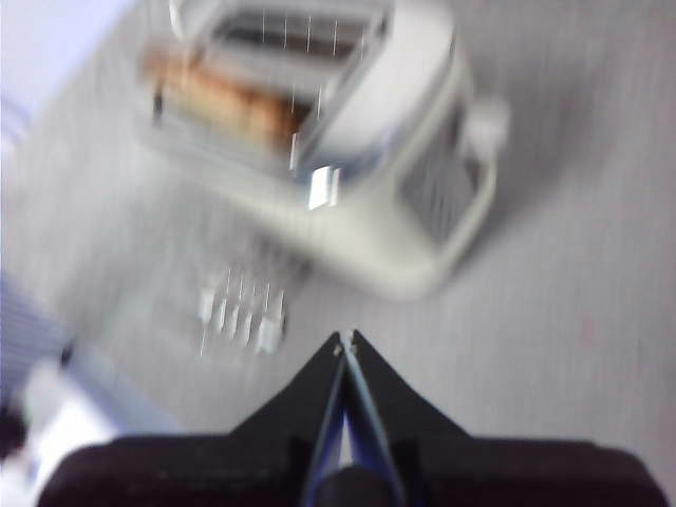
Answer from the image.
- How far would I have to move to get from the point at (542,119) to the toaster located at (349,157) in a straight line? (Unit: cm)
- 24.0 cm.
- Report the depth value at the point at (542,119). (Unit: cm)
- 41.7 cm.
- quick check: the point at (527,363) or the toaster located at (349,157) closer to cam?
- The toaster located at (349,157).
